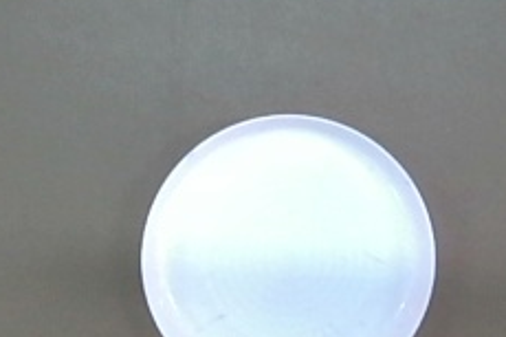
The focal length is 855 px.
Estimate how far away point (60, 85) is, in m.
0.528
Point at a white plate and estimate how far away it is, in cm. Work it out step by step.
Position in the image: (289, 259)
Endpoints: (141, 260), (434, 260)
Apparent size = 434 - 141 = 293 px
Physical size ≈ 18.4 cm
Depth = focal length * physical size / apparent size = 855 * 18.4 / 293 = 53.7 cm
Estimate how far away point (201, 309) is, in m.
0.549
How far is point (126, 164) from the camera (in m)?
0.537
